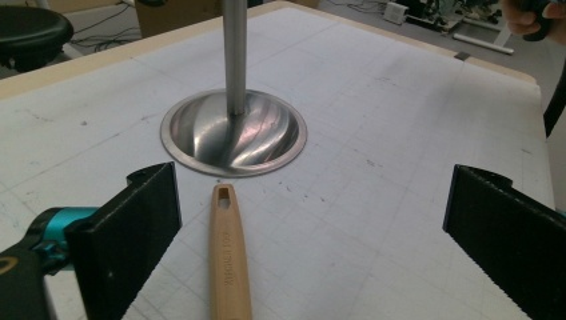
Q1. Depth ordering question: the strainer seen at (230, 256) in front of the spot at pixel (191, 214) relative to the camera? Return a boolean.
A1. true

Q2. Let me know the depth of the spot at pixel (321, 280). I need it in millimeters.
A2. About 192 mm.

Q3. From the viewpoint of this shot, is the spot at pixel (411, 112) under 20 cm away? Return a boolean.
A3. false

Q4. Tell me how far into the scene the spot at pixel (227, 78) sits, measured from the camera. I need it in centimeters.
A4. The spot at pixel (227, 78) sits about 26.5 cm away.

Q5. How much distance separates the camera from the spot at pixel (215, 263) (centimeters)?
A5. That's 17.7 cm.

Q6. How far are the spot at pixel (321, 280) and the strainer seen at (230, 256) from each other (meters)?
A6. I'd say 0.063 m.

